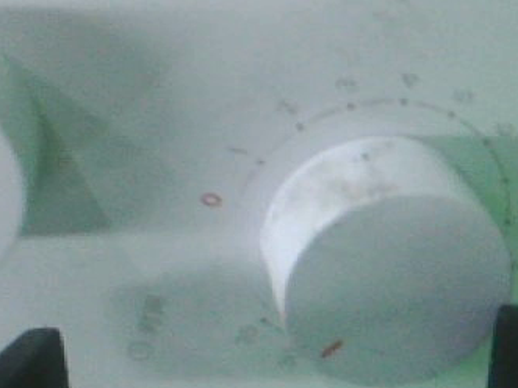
Operator: Along the viewing direction, how far away is the timer knob? Reply in plain English.
Robot: About 0.113 m.
Operator: Please work out how wide the timer knob is. Reply in plain English.
Robot: My estimate is 0.035 m.
